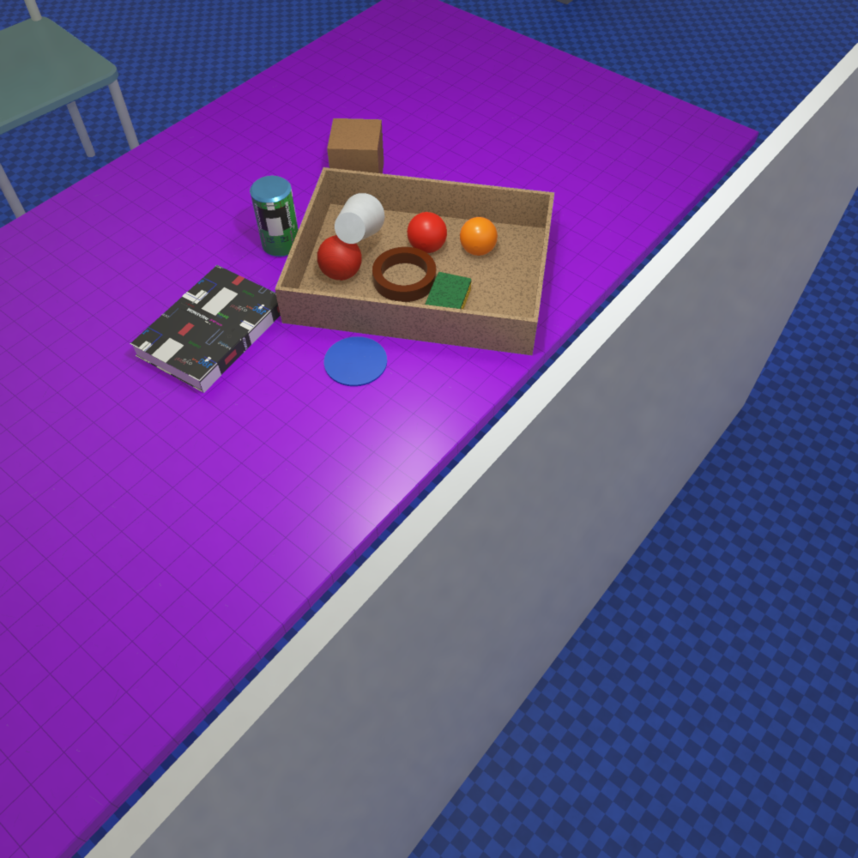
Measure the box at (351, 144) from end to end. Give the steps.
Actual span ~ 9.6 cm
Endpoints: (328, 144), (383, 146)
Span in pixels = sqrt((383 - 328)**2 + (146 - 144)**2) = 55 px
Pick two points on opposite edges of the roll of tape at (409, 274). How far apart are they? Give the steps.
Actual span ~ 10.2 cm
Endpoints: (372, 274), (435, 274)
Span in pixels = 435 - 372 = 63 px
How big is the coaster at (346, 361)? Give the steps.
Actual span ~ 9.5 cm
Endpoints: (324, 361), (386, 361)
Span in pixels = 386 - 324 = 62 px
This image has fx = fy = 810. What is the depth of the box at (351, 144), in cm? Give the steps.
Distance = focal length * actual span / span in pixels = 810 * 9.6 / 55 = 141.4 cm
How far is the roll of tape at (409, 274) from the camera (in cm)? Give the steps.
Distance = focal length * actual span / span in pixels = 810 * 10.2 / 63 = 131.1 cm
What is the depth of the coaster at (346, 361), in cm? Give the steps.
Distance = focal length * actual span / span in pixels = 810 * 9.5 / 62 = 124.1 cm
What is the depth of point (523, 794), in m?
1.556
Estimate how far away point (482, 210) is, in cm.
140.9
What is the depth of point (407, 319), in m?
1.234
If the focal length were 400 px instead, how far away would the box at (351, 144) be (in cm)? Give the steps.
Distance = focal length * actual span / span in pixels = 400 * 9.6 / 55 = 69.8 cm
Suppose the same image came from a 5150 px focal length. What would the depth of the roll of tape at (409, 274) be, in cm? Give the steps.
Distance = focal length * actual span / span in pixels = 5150 * 10.2 / 63 = 833.8 cm
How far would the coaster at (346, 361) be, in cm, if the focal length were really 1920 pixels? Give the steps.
Distance = focal length * actual span / span in pixels = 1920 * 9.5 / 62 = 294.2 cm
